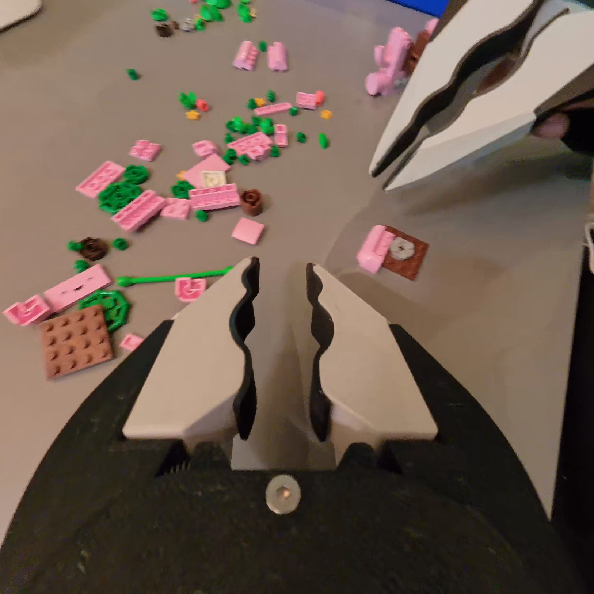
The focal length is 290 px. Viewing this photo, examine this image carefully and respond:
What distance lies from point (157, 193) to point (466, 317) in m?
0.226

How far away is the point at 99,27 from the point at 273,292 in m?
0.340

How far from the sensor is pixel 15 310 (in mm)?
155

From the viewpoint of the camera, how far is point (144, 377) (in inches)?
2.94

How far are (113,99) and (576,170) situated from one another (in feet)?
1.320

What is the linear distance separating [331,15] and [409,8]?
105 mm

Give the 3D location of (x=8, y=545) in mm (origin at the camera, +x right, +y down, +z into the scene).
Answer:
(-49, 42, 48)

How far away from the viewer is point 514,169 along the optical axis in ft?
0.833

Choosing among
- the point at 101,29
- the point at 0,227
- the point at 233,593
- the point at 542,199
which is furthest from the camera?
the point at 101,29

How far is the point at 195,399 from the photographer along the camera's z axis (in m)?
0.070

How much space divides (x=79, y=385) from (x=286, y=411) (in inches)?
4.32

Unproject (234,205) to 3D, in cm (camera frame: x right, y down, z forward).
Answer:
(-4.5, -6.4, 20.4)

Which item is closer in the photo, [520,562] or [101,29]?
[520,562]

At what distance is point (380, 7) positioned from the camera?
13.97 inches

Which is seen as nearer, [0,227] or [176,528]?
[176,528]

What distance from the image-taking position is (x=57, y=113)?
0.232 meters

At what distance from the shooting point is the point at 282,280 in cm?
18.9

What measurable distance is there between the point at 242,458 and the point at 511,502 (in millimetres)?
120

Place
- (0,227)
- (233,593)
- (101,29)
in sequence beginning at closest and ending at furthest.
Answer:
(233,593)
(0,227)
(101,29)

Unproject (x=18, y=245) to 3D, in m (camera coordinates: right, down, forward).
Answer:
(-0.177, -0.032, 0.181)

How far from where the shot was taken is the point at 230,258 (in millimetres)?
192

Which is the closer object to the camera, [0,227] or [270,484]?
[270,484]

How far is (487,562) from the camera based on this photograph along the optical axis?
0.145 feet
